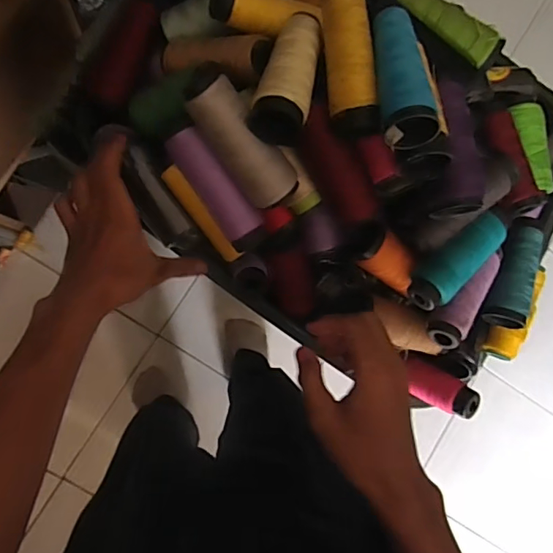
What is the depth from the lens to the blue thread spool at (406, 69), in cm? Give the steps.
Edge pixels: (390, 6), (415, 149)
Real size across the view ≈ 10.8 cm
Size in pixels = √((415 − 390)² + (149 − 6)²) = 145 px
Focal length ≈ 510 px
Distance from the camera = focal length × real size ÷ size in pixels = 510 × 10.8 ÷ 145 = 38.0 cm
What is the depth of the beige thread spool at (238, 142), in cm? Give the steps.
Edge pixels: (194, 79), (283, 202)
Real size across the view ≈ 12.0 cm
Size in pixels = √((283 − 194)² + (202 − 79)²) = 152 px
Distance from the camera = focal length × real size ÷ size in pixels = 510 × 12.0 ÷ 152 = 40.3 cm
